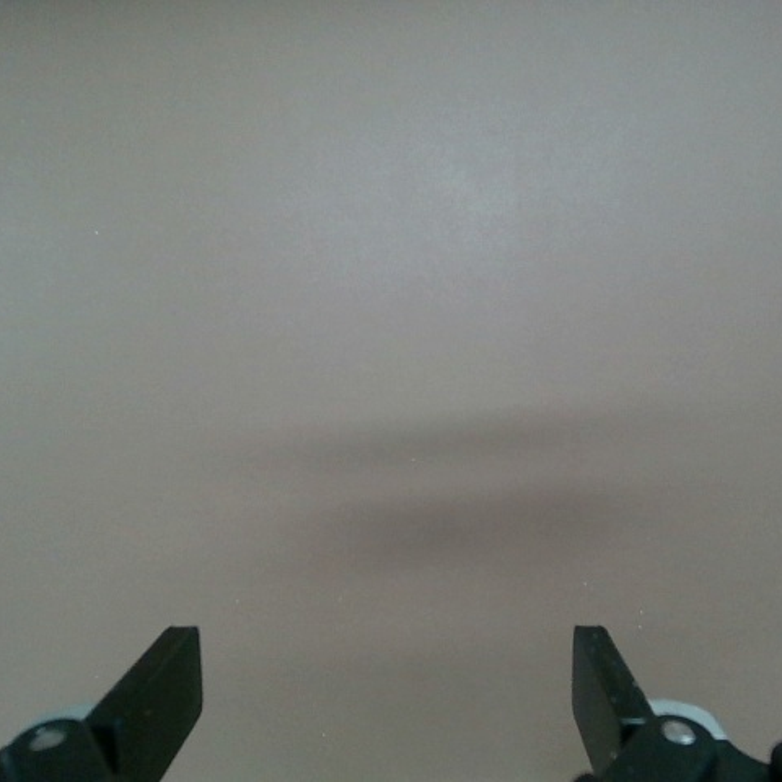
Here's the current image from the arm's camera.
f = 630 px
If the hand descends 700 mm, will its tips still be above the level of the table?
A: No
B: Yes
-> A: No
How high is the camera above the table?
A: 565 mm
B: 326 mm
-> A: 565 mm
